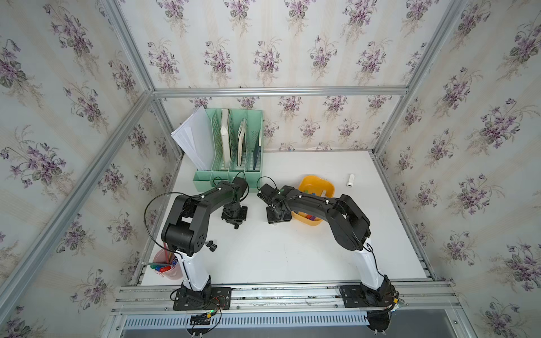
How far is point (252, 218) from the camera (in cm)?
95.6
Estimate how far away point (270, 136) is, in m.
1.206
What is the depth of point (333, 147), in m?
1.276
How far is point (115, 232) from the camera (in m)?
0.760
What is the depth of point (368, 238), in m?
0.580
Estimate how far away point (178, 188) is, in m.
1.077
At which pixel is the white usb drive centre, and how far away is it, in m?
(268, 228), 0.924 m
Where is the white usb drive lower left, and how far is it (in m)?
(235, 248), 1.026 m
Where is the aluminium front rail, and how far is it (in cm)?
(261, 300), 75.5 cm
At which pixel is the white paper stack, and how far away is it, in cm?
(196, 136), 96.5 cm
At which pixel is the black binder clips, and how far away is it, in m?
(213, 248), 0.858 m
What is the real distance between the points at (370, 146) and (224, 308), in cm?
114.1
